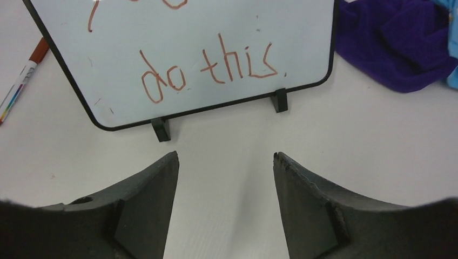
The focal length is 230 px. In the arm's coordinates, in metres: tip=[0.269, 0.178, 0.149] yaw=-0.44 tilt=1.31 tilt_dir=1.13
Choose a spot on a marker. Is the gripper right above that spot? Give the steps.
Marker: at (16, 88)
Going straight down, the gripper lands at: (225, 192)
Error right in the picture ≈ -0.292 m
Error up in the picture ≈ 0.139 m
Picture right, in the arm's axes = (cos(yaw), sin(yaw)) = (cos(-0.44), sin(-0.44)) = (0.905, -0.426)
Picture up, in the arm's axes = (-sin(yaw), cos(yaw)) = (0.426, 0.905)
Move = error right × picture right + error up × picture up = -0.292 × (0.905, -0.426) + 0.139 × (0.426, 0.905) = (-0.205, 0.250) m
Target = tip + move = (0.269, 0.178) + (-0.205, 0.250) = (0.064, 0.428) m
Length of the move = √((-0.205)² + 0.250²) = 0.323 m
Lined up (within 0.02 m)? 0.323 ≥ 0.02, so no
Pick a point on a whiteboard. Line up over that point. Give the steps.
Whiteboard: at (166, 59)
Going straight down, the gripper lands at: (225, 192)
Error right in the picture ≈ -0.063 m
Error up in the picture ≈ 0.125 m
Picture right, in the arm's axes = (cos(yaw), sin(yaw)) = (cos(-0.44), sin(-0.44)) = (0.905, -0.426)
Picture up, in the arm's axes = (-sin(yaw), cos(yaw)) = (0.426, 0.905)
Move = error right × picture right + error up × picture up = -0.063 × (0.905, -0.426) + 0.125 × (0.426, 0.905) = (-0.004, 0.140) m
Target = tip + move = (0.269, 0.178) + (-0.004, 0.140) = (0.265, 0.318) m
Length of the move = √((-0.004)² + 0.140²) = 0.140 m
Lined up already (within 0.02 m)? 0.140 ≥ 0.02, so no
